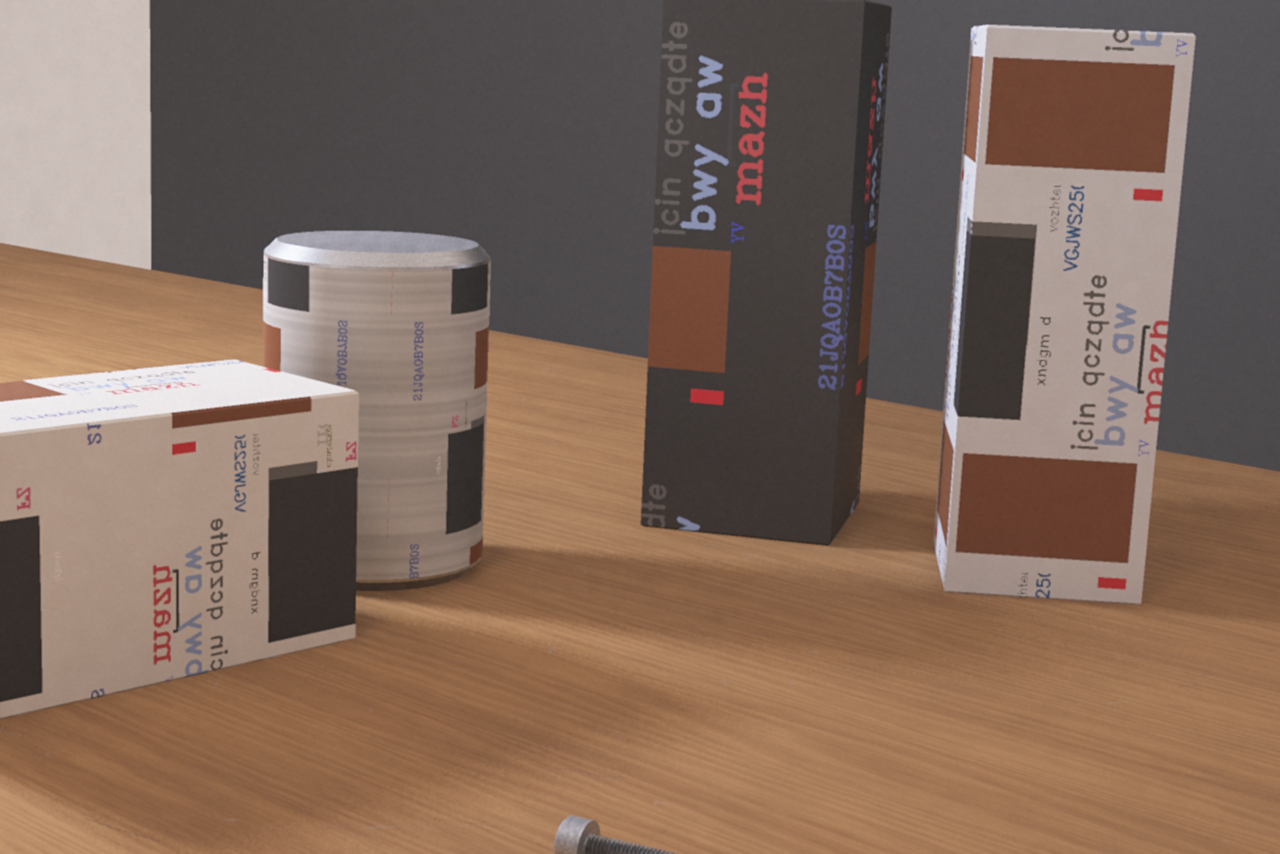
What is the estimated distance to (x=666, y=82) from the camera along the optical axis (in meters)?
0.702

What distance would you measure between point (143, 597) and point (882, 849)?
0.212 m

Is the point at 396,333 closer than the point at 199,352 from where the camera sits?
Yes

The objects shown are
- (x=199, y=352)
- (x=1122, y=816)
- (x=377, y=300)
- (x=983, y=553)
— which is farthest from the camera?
(x=199, y=352)

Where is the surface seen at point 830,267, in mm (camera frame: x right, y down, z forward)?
(68, -57, 699)

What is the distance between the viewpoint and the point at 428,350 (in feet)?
2.043

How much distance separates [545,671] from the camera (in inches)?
22.20

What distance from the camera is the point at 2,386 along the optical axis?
0.553m

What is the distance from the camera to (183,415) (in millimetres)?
530

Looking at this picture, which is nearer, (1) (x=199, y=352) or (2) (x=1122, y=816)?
(2) (x=1122, y=816)

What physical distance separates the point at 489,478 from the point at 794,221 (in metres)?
0.182

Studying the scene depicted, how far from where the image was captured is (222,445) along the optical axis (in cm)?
54.0

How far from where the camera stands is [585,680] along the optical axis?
55.8 centimetres

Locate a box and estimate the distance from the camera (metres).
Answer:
(1060, 310), 0.642 metres

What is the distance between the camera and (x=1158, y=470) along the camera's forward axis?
2.873ft

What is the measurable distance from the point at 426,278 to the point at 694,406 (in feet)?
0.462

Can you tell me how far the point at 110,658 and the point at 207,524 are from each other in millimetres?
44

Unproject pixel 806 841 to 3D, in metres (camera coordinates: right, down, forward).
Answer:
(0.038, 0.095, 0.452)
